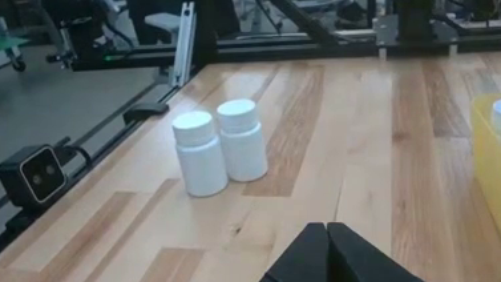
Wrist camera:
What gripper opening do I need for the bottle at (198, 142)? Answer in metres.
roughly 0.039 m
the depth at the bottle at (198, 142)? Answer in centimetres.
Close to 37.3 cm.
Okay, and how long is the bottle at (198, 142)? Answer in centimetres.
around 7.7 cm
